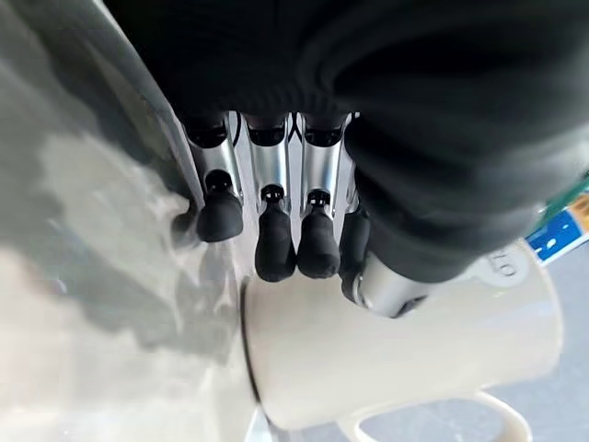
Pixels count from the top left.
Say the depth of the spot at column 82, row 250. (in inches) 2.4 inches.
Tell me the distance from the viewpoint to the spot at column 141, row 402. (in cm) 6.9 centimetres.
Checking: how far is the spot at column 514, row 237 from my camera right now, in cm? 6.4 centimetres.
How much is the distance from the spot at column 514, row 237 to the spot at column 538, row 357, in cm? 12.6 centimetres.
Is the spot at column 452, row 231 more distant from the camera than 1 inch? Yes.
